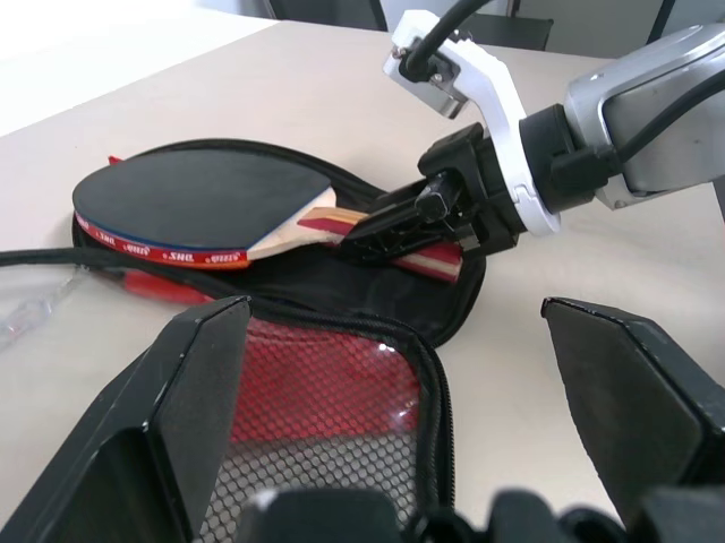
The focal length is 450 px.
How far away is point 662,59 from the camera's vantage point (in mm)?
163

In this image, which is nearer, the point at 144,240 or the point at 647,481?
the point at 647,481

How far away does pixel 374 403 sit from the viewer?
192 millimetres

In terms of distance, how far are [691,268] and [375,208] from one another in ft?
0.655

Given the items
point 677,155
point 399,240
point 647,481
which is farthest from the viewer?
point 399,240

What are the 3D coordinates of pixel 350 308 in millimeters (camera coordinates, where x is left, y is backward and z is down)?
(6, -239, 18)

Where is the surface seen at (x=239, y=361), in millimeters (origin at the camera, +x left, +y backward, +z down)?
(26, -95, 19)

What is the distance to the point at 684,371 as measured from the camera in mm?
65

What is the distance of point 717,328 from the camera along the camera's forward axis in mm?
237

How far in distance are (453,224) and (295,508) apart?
0.185 metres

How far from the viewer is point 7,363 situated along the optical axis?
215mm

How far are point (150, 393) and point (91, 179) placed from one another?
0.295 metres

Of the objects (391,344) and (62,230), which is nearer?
(391,344)

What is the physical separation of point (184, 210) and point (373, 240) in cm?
12.0

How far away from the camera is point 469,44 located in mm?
182

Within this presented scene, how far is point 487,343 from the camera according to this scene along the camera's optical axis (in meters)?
0.228

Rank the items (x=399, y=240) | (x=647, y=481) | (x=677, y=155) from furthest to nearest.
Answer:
(x=399, y=240)
(x=677, y=155)
(x=647, y=481)

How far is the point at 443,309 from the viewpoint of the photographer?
0.240 metres

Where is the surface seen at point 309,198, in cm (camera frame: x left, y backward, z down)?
(3.4, -29.4, -5.0)

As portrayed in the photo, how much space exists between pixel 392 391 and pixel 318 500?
0.151 m

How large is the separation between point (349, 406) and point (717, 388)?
0.145 m

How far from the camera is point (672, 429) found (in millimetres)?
63
